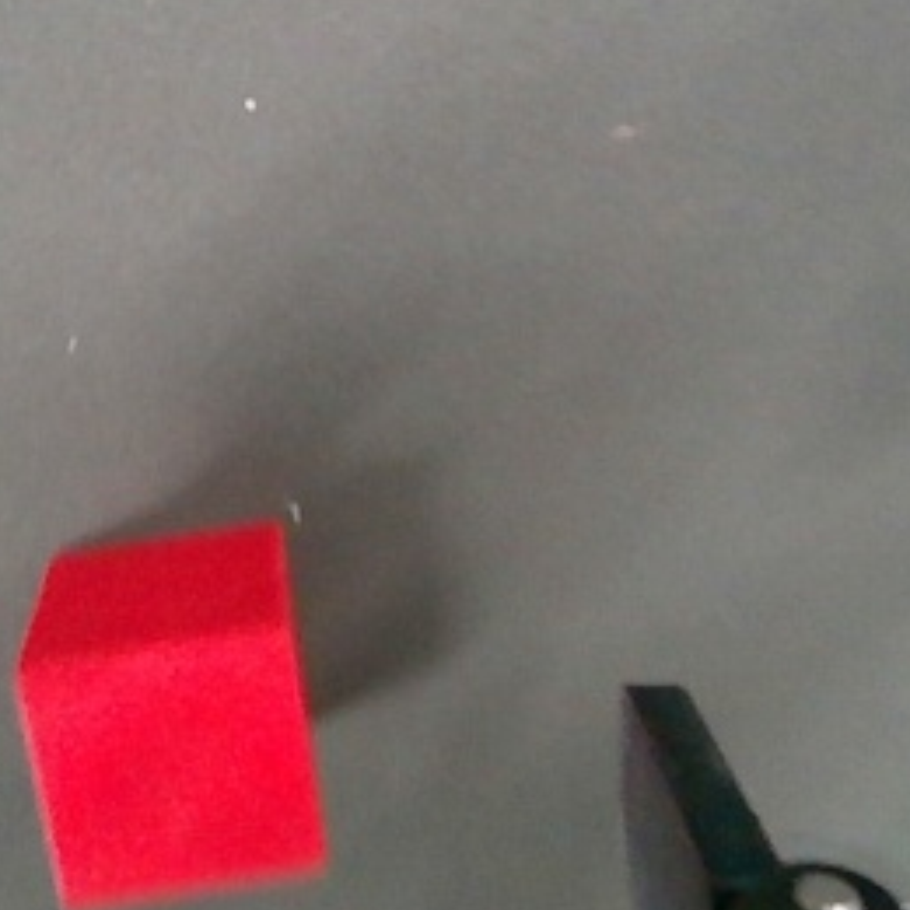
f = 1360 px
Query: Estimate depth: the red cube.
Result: ~159 mm
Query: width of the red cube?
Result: ~33 mm
